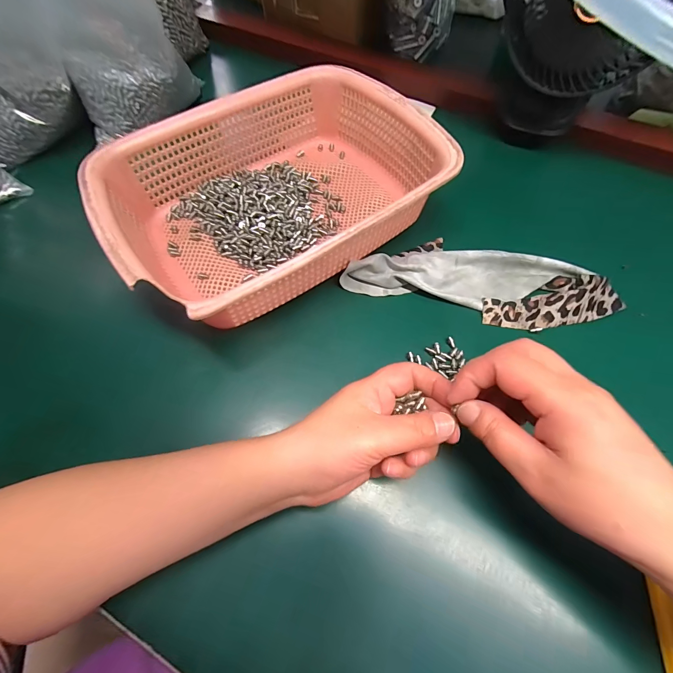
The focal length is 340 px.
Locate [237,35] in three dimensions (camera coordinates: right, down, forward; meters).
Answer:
(-0.156, -0.478, 0.536)

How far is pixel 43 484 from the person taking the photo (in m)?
0.20

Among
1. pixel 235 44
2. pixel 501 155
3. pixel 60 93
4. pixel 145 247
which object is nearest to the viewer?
pixel 145 247

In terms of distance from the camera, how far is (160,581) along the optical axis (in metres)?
0.21

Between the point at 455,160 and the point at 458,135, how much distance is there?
0.722 feet

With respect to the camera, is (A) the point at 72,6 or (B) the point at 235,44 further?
(B) the point at 235,44

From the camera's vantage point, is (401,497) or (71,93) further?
(71,93)

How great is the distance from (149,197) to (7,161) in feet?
0.66

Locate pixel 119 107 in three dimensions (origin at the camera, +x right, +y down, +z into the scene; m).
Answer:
(-0.238, -0.251, 0.370)

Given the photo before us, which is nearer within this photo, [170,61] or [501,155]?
[170,61]

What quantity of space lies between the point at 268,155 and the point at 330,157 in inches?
2.85

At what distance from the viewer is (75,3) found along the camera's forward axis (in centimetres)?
36.8

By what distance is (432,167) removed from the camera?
0.32 meters

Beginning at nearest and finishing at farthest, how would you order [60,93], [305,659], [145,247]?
[305,659] → [145,247] → [60,93]

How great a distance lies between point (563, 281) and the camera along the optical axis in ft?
1.04

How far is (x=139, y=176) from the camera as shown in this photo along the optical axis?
0.32m

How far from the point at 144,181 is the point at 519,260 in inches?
14.54

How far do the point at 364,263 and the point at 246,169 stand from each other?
19.1 cm

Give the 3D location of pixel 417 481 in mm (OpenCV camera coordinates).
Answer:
(60, 108, 252)

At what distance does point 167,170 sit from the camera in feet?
1.11

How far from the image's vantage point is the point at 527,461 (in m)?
0.18

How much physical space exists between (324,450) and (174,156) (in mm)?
320

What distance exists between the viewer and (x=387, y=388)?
229 millimetres
